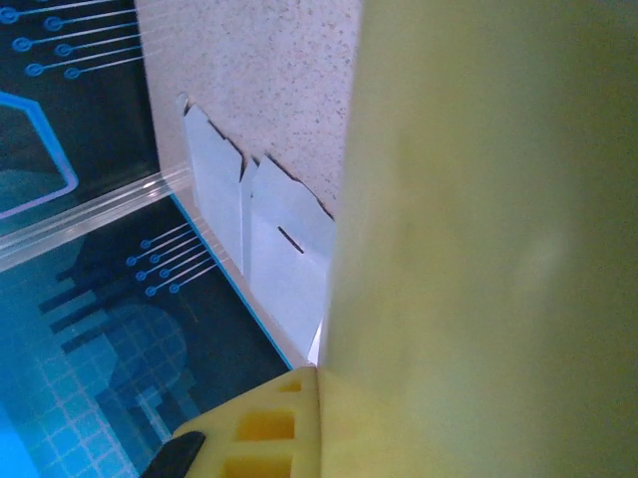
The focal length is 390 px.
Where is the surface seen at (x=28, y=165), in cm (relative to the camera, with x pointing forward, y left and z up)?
(59.4, 44.9, 11.9)

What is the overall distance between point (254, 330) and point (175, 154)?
36.6 centimetres

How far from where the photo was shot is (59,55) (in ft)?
1.57

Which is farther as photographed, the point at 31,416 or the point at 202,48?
the point at 31,416

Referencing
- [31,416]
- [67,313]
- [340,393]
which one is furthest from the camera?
[67,313]

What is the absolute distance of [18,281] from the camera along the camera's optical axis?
69.5cm

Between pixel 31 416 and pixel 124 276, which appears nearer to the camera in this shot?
pixel 31 416

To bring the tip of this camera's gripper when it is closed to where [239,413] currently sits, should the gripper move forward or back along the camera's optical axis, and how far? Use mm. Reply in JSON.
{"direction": "back", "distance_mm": 23}

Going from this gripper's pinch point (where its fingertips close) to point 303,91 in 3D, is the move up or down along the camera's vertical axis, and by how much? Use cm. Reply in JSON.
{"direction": "up", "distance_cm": 14.5}

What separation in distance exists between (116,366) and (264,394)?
0.73 m

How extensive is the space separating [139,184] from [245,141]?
0.50 metres

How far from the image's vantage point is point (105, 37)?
49.4 centimetres

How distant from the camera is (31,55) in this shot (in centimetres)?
46.0

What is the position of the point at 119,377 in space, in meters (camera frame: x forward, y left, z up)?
(0.681, 0.354, -0.238)

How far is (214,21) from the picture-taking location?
33.1cm

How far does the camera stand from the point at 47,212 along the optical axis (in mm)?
708

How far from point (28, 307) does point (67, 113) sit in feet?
1.18

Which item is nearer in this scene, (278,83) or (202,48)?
(278,83)

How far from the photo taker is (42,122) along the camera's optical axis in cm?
54.5

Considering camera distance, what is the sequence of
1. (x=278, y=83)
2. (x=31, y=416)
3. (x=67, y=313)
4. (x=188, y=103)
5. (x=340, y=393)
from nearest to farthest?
(x=340, y=393) < (x=278, y=83) < (x=188, y=103) < (x=31, y=416) < (x=67, y=313)

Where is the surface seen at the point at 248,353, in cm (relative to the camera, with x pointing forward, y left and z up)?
(75.8, 14.0, -21.4)

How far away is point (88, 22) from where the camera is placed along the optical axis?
0.47 metres

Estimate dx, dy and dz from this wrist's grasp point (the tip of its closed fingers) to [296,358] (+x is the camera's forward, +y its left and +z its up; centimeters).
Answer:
(56.4, 4.2, -16.1)

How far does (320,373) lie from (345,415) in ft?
0.06

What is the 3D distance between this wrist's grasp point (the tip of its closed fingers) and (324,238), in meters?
0.25

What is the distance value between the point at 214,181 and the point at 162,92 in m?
0.15

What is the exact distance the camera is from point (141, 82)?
1.932 ft
